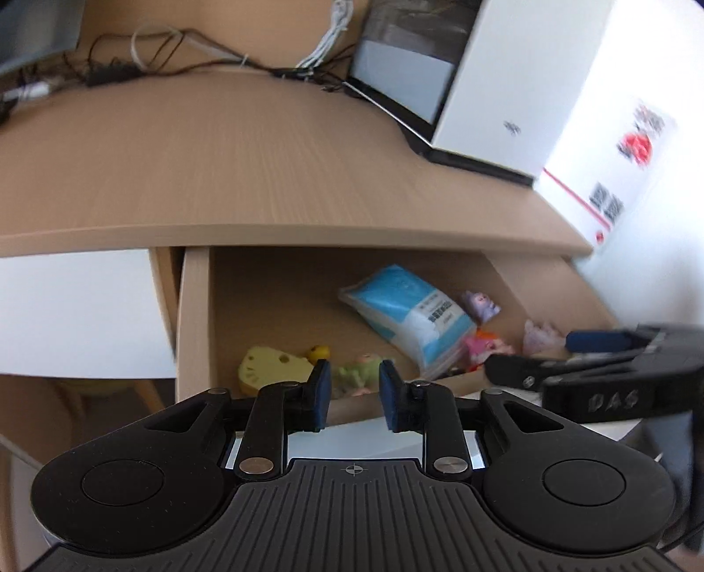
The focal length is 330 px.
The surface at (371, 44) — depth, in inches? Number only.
18

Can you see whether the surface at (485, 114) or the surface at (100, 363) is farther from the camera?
surface at (485, 114)

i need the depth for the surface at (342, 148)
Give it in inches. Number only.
12

